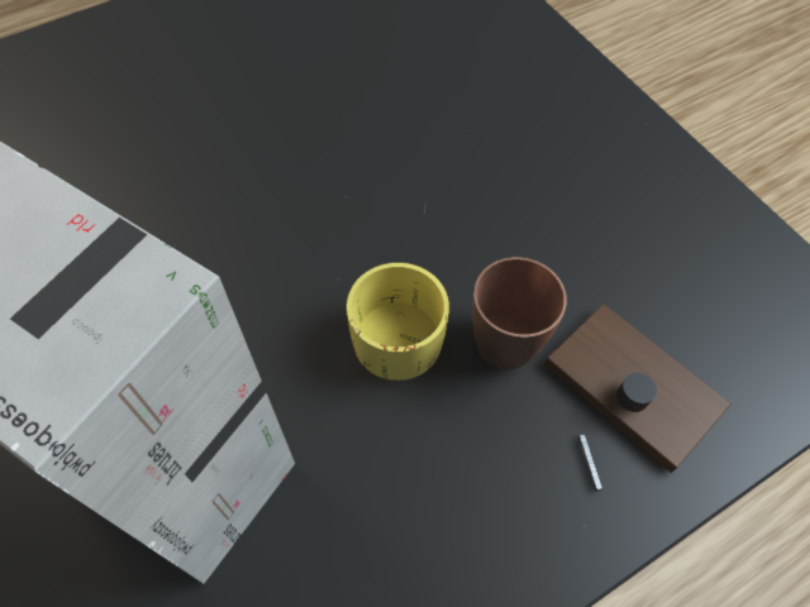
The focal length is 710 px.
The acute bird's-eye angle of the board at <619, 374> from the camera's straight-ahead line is 45°.
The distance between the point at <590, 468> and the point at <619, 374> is 57mm.
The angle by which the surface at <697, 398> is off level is 0°.
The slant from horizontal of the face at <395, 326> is 0°.
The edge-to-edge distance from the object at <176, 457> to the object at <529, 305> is 117mm.
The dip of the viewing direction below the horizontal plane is 60°.
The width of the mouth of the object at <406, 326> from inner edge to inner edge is 51mm.
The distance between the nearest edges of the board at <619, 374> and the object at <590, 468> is 18mm.
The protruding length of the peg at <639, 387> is 13mm.
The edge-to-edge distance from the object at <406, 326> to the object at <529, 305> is 13mm.
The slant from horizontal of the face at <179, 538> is 90°.
